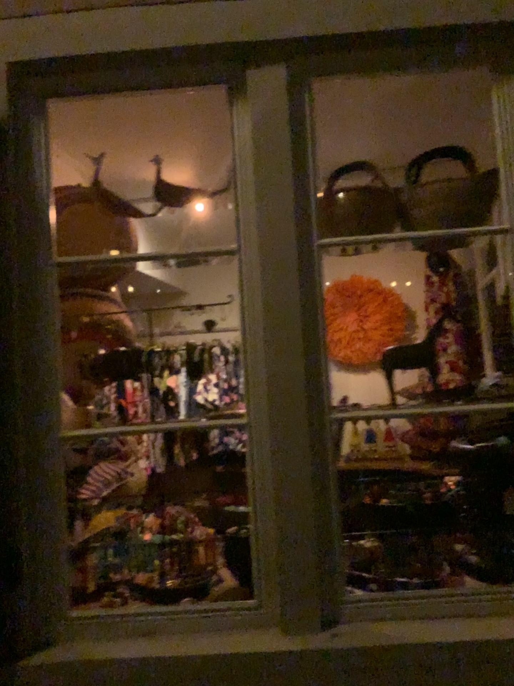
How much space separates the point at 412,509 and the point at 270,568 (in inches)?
26.7

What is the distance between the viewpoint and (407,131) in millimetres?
2566

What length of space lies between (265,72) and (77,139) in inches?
48.9

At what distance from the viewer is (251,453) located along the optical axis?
4.94 ft

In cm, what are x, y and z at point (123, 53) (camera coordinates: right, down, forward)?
(-36, -76, 156)

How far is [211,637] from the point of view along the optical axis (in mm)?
1451

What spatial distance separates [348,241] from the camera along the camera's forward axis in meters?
1.60

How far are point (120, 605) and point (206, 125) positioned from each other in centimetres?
191

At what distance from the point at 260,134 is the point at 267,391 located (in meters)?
0.69

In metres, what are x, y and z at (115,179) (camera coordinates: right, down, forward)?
(-0.73, -0.81, 2.99)

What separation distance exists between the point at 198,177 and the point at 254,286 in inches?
67.5

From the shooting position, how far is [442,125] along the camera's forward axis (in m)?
2.51

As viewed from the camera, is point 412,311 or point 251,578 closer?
point 251,578

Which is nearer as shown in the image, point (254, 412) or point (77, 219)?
point (254, 412)

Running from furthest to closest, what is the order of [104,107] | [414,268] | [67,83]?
1. [414,268]
2. [104,107]
3. [67,83]

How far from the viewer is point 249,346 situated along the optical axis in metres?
1.53

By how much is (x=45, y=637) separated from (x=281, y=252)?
117 cm

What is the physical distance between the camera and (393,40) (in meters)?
1.54

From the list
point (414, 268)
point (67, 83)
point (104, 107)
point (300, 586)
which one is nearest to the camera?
point (300, 586)

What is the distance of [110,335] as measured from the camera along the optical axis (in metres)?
2.27

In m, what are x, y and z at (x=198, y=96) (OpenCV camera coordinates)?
(-0.23, -0.95, 2.28)

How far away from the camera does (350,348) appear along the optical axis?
439 centimetres

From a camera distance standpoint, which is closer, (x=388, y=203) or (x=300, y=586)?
(x=300, y=586)
